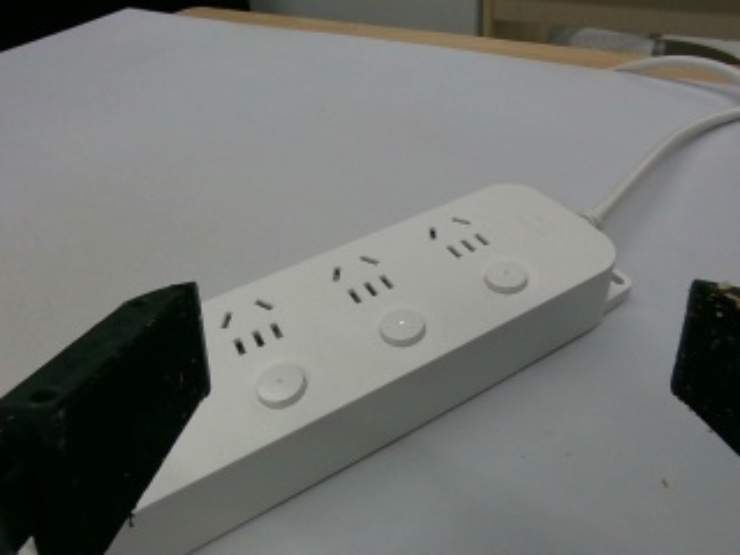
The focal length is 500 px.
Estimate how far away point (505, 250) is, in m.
0.182
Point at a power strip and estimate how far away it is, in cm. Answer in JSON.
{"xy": [361, 341], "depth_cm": 15.7}
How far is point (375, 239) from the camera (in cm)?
19.4
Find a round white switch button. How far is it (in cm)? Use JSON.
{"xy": [283, 385], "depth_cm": 14.4}
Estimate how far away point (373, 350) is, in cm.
15.4
